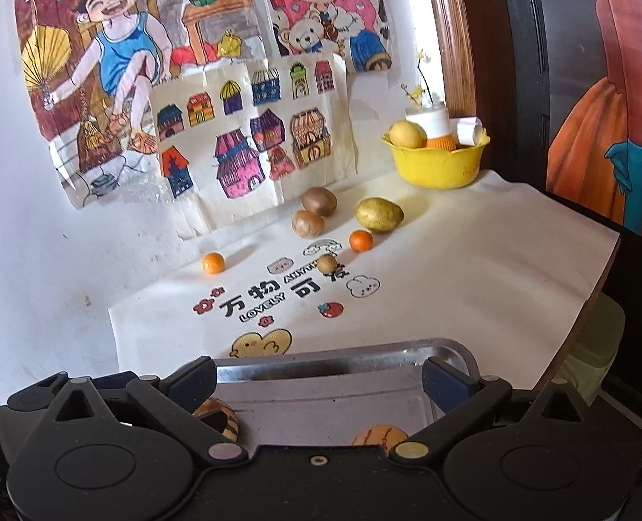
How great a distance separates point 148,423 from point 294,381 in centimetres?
23.9

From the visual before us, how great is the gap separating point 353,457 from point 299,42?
1.937 ft

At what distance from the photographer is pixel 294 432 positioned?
248 mm

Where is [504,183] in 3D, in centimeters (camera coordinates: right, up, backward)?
(37.6, 16.5, -56.5)

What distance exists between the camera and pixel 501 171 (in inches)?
27.54

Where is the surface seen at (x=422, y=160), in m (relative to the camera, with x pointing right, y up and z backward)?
(0.178, 0.177, -0.521)

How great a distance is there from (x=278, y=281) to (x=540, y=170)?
2.426 feet

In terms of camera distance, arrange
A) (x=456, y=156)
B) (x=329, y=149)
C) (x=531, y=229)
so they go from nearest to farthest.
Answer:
1. (x=531, y=229)
2. (x=456, y=156)
3. (x=329, y=149)

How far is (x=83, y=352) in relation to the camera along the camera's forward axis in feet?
1.511

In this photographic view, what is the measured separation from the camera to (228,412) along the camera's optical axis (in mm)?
246

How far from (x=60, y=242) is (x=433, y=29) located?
81.1 cm

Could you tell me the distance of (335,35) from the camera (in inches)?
19.26

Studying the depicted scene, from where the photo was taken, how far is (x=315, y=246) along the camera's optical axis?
49.7cm

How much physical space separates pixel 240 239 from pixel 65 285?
33.0 centimetres

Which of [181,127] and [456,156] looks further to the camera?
[456,156]

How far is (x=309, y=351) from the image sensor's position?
33.1 cm

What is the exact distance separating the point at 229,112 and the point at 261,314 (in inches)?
12.50

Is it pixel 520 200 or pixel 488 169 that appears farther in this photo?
pixel 488 169

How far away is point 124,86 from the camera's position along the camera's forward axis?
349mm

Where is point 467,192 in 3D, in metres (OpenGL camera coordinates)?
(0.276, 0.132, -0.552)

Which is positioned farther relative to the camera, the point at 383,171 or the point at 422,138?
the point at 383,171

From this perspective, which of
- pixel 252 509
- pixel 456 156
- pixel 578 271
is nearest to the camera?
pixel 252 509

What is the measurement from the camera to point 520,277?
349 millimetres
